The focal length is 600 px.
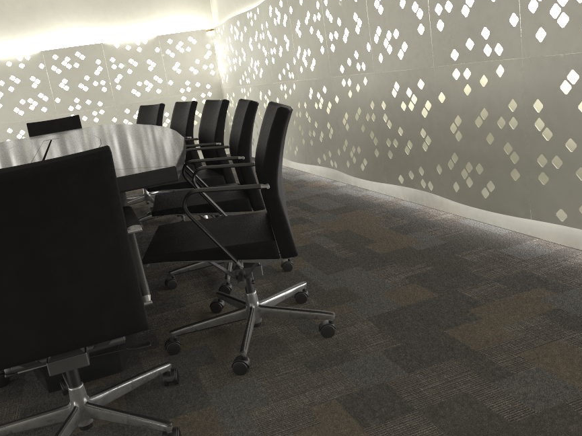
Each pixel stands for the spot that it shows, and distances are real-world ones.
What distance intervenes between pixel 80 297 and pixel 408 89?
2.38 metres

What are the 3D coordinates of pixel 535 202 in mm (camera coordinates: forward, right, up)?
(2440, 988, 64)

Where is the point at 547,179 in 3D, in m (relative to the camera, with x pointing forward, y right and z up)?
(2.44, 1.04, 0.15)

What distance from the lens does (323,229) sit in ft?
10.5

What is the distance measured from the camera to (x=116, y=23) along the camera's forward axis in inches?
249

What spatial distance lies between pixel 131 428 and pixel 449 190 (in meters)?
1.97

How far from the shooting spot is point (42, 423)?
1.54 meters

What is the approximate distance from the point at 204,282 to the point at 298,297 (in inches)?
23.0

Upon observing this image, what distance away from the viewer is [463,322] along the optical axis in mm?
1902

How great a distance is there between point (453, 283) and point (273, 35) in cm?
318

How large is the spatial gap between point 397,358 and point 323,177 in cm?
298

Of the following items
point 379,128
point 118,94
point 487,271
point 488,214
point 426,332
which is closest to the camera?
point 426,332

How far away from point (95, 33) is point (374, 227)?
4.52m

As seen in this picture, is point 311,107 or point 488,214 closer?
point 488,214

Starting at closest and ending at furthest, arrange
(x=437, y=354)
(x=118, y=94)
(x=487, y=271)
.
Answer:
(x=437, y=354) → (x=487, y=271) → (x=118, y=94)

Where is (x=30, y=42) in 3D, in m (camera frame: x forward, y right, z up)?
(6.07, -2.68, 1.81)

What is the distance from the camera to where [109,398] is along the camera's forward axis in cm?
161

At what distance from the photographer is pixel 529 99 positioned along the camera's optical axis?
91.9 inches

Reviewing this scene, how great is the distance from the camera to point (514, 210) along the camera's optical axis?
255 cm

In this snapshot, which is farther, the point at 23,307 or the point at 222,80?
the point at 222,80

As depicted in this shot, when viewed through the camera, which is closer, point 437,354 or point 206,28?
point 437,354

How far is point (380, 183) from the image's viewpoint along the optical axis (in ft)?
12.5

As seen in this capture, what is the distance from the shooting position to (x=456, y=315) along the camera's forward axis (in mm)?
1955
